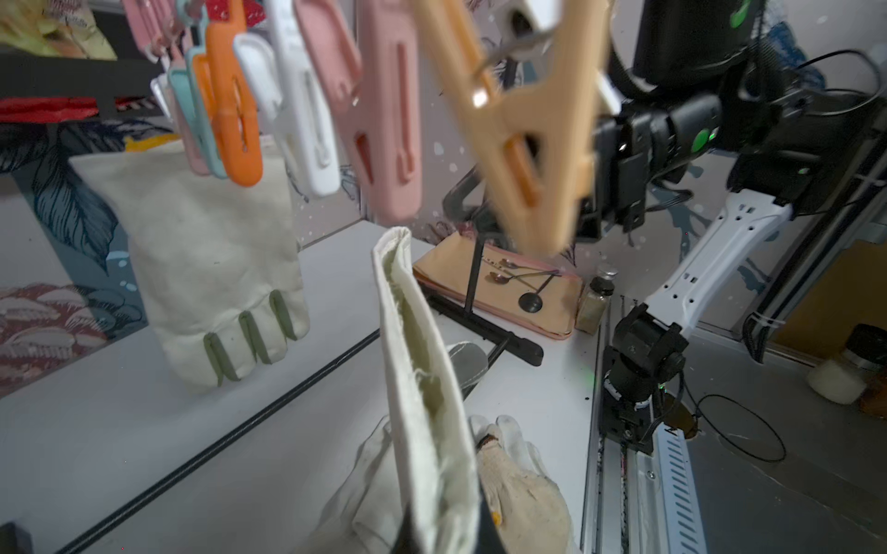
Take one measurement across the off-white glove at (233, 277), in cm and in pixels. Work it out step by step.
Actual span ≈ 23.4 cm
Endpoints: (168, 144), (274, 361)
Span in the image = sqrt((274 - 168)^2 + (361 - 144)^2) = 242 px
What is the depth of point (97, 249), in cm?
49.1
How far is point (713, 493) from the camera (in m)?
0.406
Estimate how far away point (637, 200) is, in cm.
18.7
